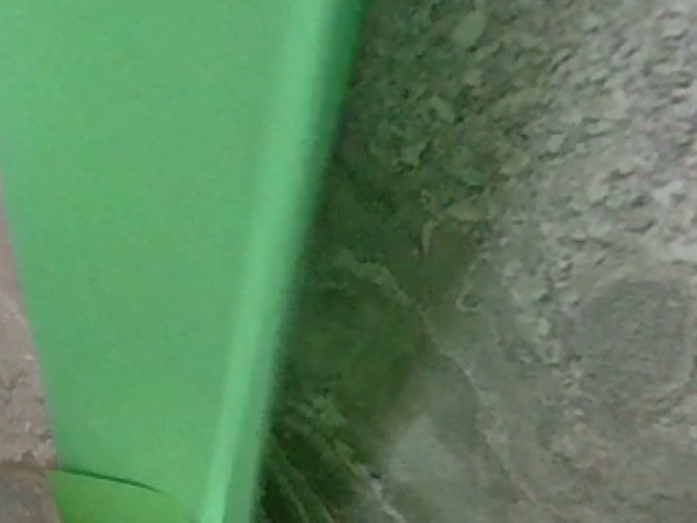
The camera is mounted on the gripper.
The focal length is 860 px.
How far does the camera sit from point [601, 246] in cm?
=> The camera is separated from point [601, 246] by 8 cm.
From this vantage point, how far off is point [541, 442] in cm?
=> The distance between the lens and point [541, 442] is 9 cm.
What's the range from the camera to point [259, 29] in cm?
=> The camera sees point [259, 29] at a depth of 10 cm.
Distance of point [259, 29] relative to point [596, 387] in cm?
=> In the real scene, point [596, 387] and point [259, 29] are separated by 5 cm, point to point.
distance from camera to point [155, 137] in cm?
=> In this image, the depth of point [155, 137] is roughly 12 cm.
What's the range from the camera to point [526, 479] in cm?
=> The camera depth at point [526, 479] is 9 cm.
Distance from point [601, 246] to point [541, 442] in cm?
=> A string stretched from point [541, 442] to point [601, 246] would measure 2 cm.
